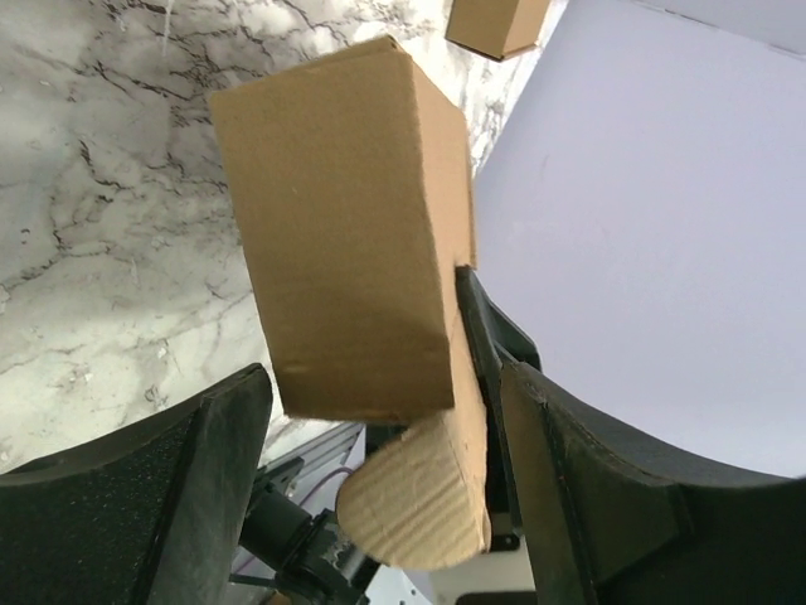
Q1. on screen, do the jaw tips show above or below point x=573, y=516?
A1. above

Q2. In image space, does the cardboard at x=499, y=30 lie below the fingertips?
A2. no

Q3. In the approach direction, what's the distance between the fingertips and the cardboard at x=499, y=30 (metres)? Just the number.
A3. 0.322

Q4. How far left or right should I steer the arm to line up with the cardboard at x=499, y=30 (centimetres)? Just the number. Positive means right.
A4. 8.0

